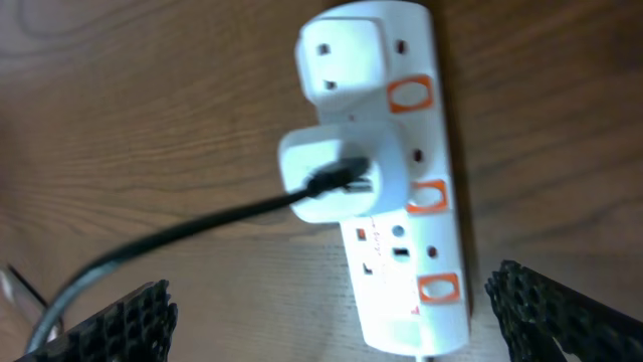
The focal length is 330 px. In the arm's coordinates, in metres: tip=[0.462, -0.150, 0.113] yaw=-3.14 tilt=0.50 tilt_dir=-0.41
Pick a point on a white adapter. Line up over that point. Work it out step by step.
White adapter: pixel (365, 50)
Going straight down, the gripper lands at: (398, 204)
Error right in the picture ≈ -0.020 m
Error up in the picture ≈ 0.080 m
Picture right, in the arm's axes = (cos(yaw), sin(yaw)) = (cos(-3.14), sin(-3.14)) = (-1.000, -0.002)
Picture up, in the arm's axes = (-sin(yaw), cos(yaw)) = (0.002, -1.000)
Move = error right × picture right + error up × picture up = -0.020 × (-1.000, -0.002) + 0.080 × (0.002, -1.000) = (0.020, -0.080) m
Goal = tip + move = (0.462, -0.150) + (0.020, -0.080) = (0.482, -0.230) m
Distance to move = √(0.020² + (-0.080)²) = 0.082 m
Already lined up (within 0.02 m)? 0.082 ≥ 0.02, so no
